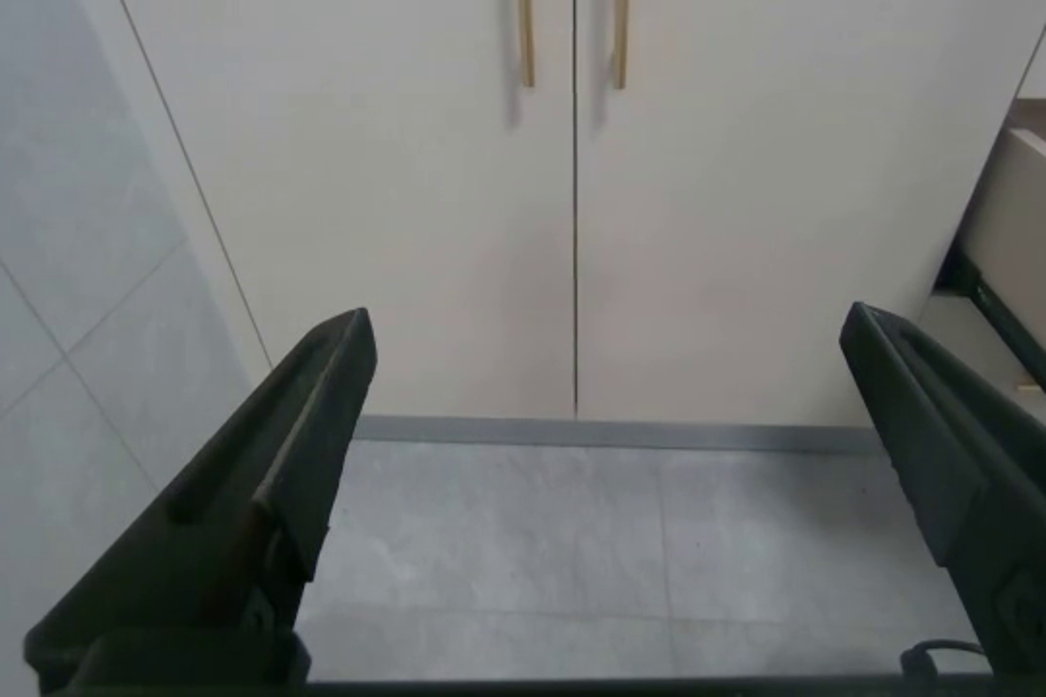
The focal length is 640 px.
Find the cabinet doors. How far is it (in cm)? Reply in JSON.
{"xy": [568, 194], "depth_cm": 65.6}
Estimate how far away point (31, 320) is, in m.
0.515
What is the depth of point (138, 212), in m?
0.629
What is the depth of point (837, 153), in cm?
61.3
